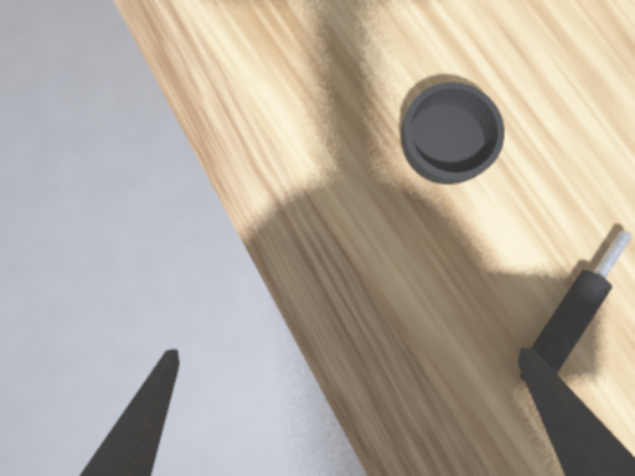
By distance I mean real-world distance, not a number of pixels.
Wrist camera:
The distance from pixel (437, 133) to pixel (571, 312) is 2.7 inches.
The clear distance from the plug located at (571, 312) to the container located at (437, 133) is 1.7 inches.
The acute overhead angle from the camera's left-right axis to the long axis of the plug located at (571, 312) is 54°.
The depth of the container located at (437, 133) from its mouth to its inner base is 0.4 inches.
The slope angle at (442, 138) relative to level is 0°.
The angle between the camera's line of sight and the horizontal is 81°.
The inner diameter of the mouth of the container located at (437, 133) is 1.1 inches.
